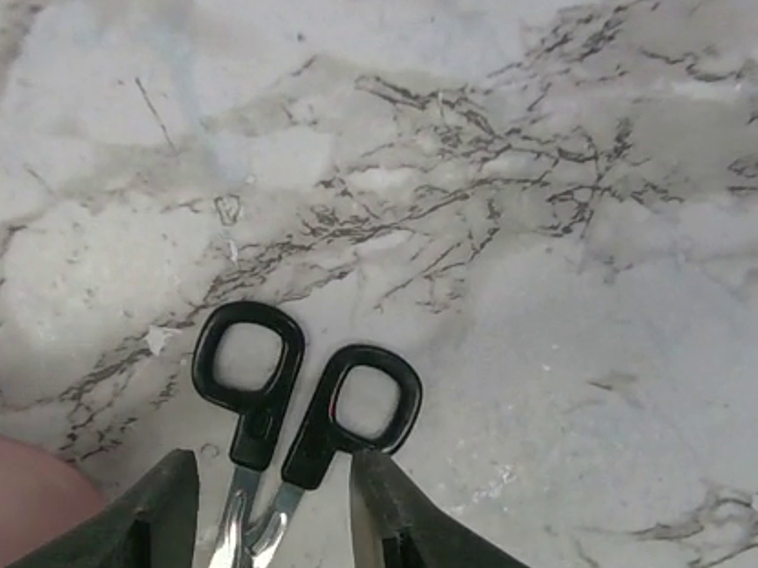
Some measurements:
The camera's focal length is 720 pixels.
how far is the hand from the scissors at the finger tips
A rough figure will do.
8 cm
